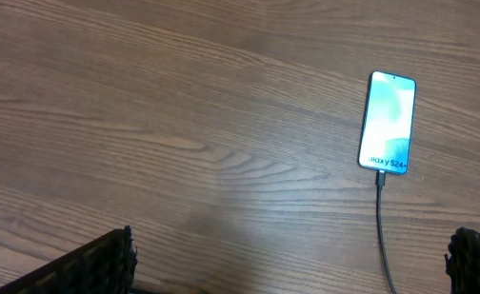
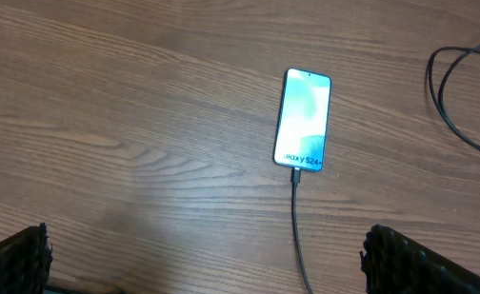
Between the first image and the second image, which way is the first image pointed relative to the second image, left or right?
left
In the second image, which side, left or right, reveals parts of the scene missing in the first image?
right
